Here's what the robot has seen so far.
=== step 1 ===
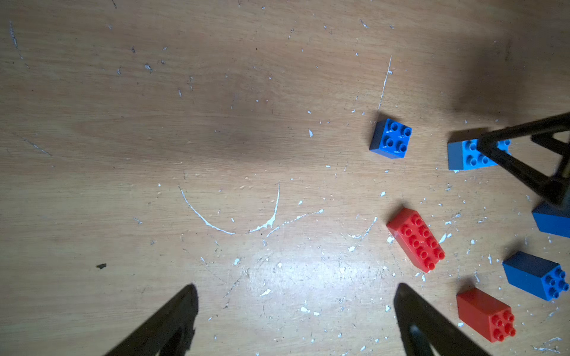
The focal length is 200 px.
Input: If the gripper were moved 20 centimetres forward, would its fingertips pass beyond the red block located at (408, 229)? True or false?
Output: True
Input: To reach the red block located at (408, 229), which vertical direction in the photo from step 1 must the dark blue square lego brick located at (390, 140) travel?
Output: Down
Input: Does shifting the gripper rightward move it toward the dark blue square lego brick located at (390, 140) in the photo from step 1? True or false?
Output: True
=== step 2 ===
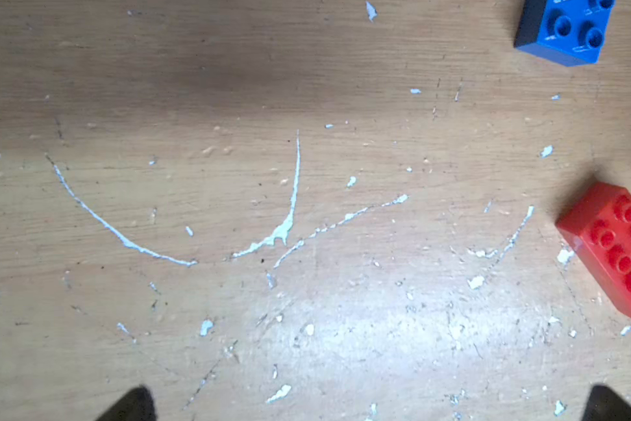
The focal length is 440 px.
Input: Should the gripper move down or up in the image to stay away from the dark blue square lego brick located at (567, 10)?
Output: Down
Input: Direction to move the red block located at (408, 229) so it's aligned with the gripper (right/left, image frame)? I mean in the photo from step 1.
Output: Left
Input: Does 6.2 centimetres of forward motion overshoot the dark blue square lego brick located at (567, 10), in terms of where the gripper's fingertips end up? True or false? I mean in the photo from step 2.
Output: False
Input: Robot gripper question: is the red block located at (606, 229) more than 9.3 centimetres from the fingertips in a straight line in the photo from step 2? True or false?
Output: True
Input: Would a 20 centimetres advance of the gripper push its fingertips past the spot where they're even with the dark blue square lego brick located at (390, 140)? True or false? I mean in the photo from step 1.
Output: True
